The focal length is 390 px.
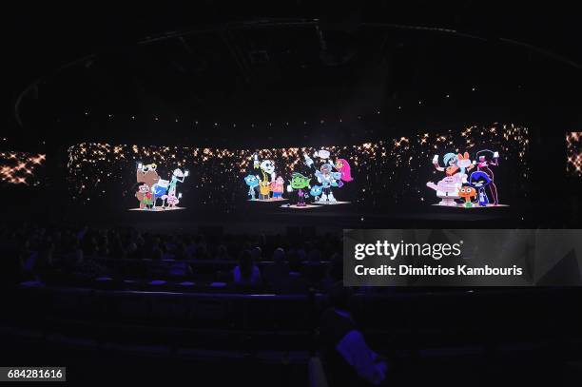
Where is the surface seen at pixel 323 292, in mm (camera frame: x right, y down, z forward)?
(313, 942, 3748)

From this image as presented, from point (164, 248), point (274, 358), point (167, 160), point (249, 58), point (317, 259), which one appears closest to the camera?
point (274, 358)

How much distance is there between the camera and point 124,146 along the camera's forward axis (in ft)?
51.4

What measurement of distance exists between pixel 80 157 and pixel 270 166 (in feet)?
24.1

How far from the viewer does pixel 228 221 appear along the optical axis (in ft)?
50.3

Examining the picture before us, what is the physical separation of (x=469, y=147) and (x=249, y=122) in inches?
323

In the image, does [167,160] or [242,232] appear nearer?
[242,232]

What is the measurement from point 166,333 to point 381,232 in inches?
235

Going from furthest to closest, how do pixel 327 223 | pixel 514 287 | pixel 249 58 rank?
pixel 327 223 > pixel 249 58 > pixel 514 287

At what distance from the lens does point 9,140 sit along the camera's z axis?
13.6 meters

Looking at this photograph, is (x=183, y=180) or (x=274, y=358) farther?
(x=183, y=180)

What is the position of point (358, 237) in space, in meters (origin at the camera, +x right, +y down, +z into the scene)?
(1.11, 0.73, 6.54)

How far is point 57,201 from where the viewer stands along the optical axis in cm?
1398

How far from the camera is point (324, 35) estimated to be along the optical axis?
8523 mm

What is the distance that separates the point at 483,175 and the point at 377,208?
401 centimetres

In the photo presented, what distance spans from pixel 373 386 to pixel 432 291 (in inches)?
113

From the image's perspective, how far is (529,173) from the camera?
1116 cm

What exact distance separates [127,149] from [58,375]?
44.3 ft

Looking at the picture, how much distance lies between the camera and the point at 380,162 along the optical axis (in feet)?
47.9

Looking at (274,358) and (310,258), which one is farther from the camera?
(310,258)

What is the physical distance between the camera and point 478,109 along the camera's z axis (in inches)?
465

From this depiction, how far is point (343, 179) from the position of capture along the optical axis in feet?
51.3

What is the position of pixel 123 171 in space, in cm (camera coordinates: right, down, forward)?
(-669, -87, 1567)
